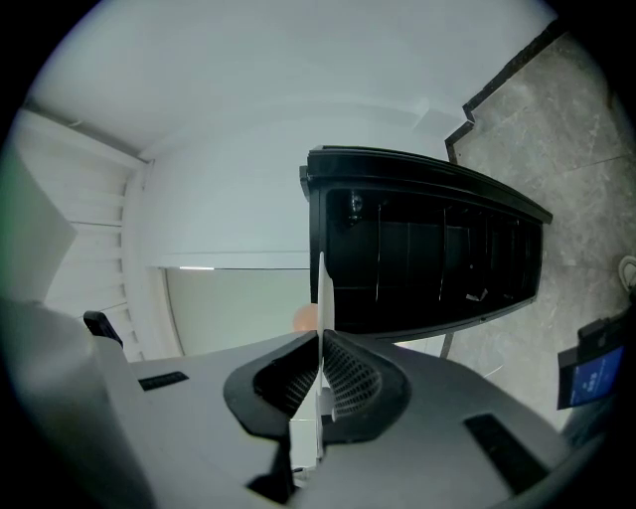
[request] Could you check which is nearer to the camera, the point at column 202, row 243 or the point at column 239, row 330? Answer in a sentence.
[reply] Between the point at column 202, row 243 and the point at column 239, row 330, the one that comes first in depth is the point at column 202, row 243.
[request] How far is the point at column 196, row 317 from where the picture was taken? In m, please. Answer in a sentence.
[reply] Relative to the camera, the point at column 196, row 317 sits at a depth of 1.122 metres.
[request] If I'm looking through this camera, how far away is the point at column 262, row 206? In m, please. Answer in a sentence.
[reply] The point at column 262, row 206 lies at roughly 0.878 metres from the camera.
